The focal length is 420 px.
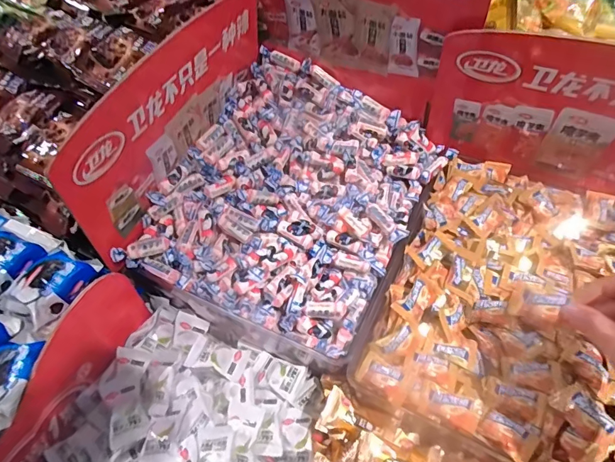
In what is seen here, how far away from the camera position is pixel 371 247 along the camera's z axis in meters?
0.420

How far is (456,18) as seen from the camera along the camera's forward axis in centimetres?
37.0

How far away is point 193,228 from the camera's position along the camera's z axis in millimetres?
411

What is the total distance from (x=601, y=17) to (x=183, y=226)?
600mm

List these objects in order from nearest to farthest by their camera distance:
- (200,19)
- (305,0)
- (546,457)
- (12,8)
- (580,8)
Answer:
(546,457), (200,19), (305,0), (12,8), (580,8)

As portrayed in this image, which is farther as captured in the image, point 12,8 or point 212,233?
point 12,8

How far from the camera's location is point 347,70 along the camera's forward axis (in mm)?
496

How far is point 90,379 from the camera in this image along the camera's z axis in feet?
1.369

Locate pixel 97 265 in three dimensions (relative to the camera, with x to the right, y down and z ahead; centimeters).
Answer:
(-18.8, 3.1, 38.1)

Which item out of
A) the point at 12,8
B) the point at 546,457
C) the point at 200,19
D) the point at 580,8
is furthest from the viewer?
the point at 580,8

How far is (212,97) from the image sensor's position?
17.92 inches

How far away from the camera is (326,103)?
1.590ft

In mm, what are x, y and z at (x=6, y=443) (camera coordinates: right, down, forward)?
(-245, 173, 345)

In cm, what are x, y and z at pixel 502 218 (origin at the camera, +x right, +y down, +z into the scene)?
(19.6, -1.3, 42.8)

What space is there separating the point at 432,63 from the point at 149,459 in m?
0.454

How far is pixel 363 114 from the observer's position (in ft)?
1.578

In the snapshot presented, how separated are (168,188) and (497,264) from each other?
0.329 meters

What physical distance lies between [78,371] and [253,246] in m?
0.201

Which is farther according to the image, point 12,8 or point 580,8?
point 580,8

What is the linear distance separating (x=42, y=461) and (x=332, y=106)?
46.0 cm

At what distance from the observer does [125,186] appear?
0.384 m

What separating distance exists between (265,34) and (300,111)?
104 mm

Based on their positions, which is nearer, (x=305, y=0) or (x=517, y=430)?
(x=517, y=430)
